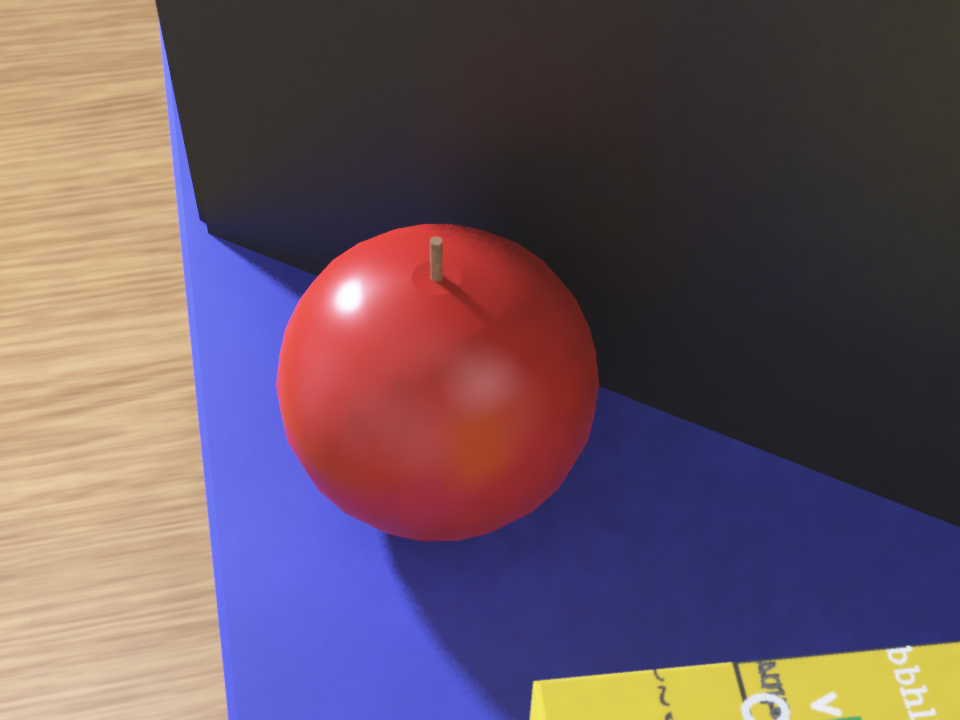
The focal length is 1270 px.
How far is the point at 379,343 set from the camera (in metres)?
0.254

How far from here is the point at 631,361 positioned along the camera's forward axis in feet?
1.038

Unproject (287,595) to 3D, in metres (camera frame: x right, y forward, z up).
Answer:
(-0.043, 0.287, -0.053)

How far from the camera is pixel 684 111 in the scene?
25.7 centimetres

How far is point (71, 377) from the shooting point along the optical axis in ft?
4.207

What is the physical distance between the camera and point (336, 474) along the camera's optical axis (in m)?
0.263

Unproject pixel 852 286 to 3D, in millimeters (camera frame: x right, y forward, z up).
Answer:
(78, 267, 15)

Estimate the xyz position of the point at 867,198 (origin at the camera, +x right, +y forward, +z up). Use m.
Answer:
(0.076, 0.251, 0.032)

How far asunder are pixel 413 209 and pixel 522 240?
0.030 metres

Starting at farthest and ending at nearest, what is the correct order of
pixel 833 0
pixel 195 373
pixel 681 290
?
pixel 195 373, pixel 681 290, pixel 833 0

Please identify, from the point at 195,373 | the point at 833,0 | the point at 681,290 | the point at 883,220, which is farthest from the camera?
the point at 195,373

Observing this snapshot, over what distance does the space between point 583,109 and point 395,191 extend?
6.4 cm

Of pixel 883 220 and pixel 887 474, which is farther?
pixel 887 474

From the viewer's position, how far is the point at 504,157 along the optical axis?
0.289 meters

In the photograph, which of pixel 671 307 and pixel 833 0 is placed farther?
pixel 671 307

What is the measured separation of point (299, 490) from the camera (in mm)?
306

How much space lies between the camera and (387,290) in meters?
0.260

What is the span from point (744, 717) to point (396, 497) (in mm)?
99

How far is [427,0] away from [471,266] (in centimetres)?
5.7

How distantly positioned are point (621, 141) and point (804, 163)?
0.039 m

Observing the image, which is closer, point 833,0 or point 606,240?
point 833,0

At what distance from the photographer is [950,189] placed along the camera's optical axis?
0.789ft

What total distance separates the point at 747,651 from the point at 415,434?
0.091 metres
